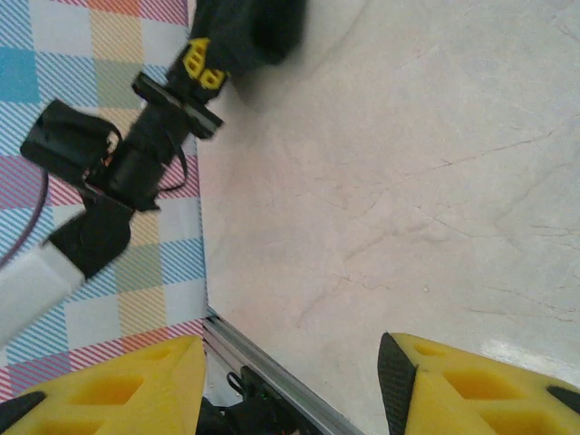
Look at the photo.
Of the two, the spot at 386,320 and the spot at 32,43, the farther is the spot at 32,43.
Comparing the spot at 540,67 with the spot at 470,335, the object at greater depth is the spot at 470,335.
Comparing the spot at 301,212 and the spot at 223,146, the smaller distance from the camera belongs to the spot at 301,212.
